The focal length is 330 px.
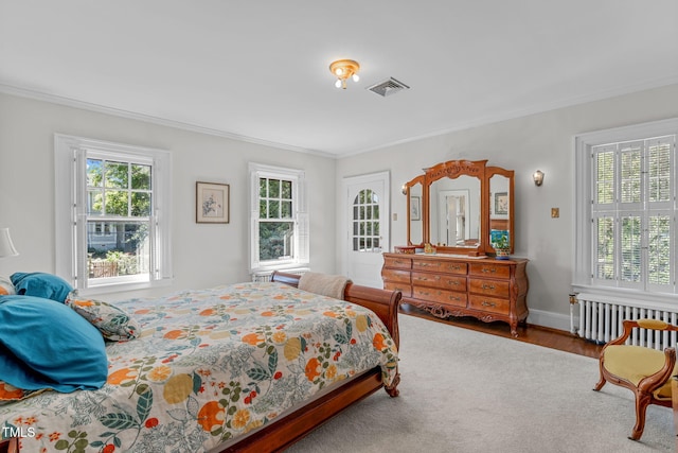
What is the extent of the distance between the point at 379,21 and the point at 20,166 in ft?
12.2

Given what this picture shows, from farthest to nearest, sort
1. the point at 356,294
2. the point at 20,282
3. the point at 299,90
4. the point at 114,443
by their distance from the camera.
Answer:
the point at 299,90 → the point at 356,294 → the point at 20,282 → the point at 114,443

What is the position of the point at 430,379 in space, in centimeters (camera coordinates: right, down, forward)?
(76, 126, 274)

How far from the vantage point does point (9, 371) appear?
121cm

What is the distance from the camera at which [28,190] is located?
338 cm

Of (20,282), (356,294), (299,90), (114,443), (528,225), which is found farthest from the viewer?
(528,225)

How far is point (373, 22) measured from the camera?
2.29m

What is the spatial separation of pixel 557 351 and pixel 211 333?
3.26 metres

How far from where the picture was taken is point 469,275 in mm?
4121

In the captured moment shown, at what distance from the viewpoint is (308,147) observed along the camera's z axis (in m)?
5.88

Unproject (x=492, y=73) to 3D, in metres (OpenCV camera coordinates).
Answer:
(1.41, -1.41, 3.07)

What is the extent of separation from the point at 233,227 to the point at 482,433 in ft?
13.3

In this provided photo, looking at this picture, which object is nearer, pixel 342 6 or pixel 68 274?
pixel 342 6

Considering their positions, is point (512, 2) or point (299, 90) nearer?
point (512, 2)

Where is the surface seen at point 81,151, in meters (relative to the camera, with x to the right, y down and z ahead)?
(-2.87, -0.84, 3.69)

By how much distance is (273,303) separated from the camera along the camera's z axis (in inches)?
99.9

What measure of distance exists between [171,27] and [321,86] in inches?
55.5

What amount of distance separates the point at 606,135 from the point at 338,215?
13.6ft

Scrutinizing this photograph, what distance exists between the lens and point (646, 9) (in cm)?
215

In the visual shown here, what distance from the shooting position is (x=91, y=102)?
3.68 metres

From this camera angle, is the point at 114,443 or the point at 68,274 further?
the point at 68,274

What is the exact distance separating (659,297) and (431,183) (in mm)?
2772

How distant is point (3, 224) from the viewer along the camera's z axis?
3.26 metres
